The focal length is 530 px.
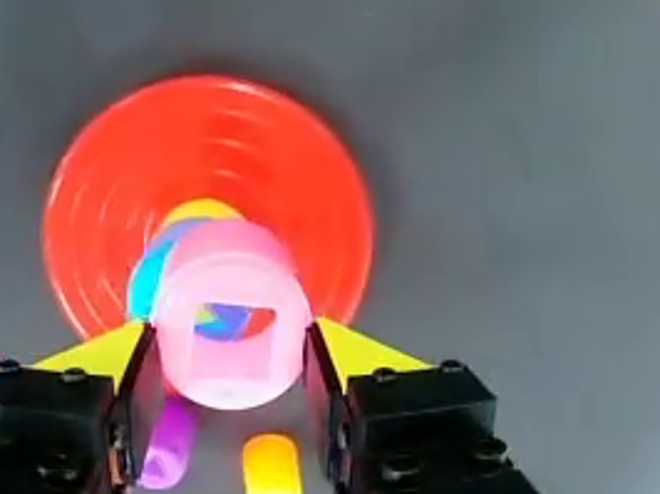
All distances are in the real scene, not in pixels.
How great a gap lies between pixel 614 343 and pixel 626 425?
0.088m

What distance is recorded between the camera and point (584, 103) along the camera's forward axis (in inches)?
11.94

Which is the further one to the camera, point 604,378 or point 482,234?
point 604,378

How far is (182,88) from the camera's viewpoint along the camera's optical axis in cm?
23.8

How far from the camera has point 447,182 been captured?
29.5 centimetres

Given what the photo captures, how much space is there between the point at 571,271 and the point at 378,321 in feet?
0.444

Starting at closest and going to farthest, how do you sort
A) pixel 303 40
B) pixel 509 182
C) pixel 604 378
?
1. pixel 303 40
2. pixel 509 182
3. pixel 604 378

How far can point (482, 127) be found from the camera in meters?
0.293

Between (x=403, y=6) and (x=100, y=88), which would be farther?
(x=403, y=6)

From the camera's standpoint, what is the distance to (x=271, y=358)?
108 millimetres

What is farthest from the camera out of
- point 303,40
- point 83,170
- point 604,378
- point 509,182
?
point 604,378

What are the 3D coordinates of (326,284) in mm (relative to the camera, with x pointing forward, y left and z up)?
(268, 2, -19)

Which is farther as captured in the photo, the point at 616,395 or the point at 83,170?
the point at 616,395

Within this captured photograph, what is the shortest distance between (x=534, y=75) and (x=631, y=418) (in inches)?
11.32

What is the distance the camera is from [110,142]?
0.237 m

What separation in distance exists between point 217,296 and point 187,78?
0.168 m

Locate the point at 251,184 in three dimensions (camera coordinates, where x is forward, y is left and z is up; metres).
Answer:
(0.251, 0.038, 0.030)

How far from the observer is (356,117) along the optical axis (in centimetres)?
27.8

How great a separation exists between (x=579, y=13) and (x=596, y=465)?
34.5cm

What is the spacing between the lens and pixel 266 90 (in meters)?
0.246

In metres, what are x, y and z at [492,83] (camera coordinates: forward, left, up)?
(0.289, -0.098, 0.092)

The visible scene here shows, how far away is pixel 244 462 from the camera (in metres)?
0.296

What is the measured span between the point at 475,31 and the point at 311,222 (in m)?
0.148
